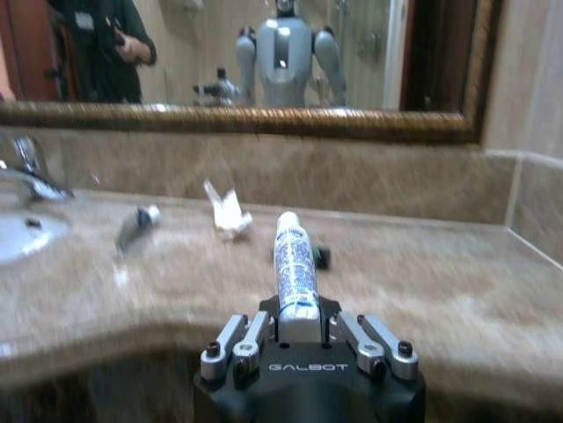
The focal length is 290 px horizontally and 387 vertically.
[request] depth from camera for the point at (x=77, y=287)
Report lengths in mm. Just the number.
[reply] 391
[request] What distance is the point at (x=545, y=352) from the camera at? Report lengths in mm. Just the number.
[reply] 306
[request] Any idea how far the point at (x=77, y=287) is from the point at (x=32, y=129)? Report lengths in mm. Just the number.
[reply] 622
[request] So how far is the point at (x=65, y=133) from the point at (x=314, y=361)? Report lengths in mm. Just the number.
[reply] 907
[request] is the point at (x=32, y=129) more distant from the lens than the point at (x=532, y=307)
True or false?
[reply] true
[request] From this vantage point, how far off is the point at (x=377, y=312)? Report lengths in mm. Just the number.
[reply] 361
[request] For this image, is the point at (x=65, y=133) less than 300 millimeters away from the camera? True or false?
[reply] false
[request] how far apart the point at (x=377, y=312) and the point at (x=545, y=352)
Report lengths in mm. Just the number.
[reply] 173
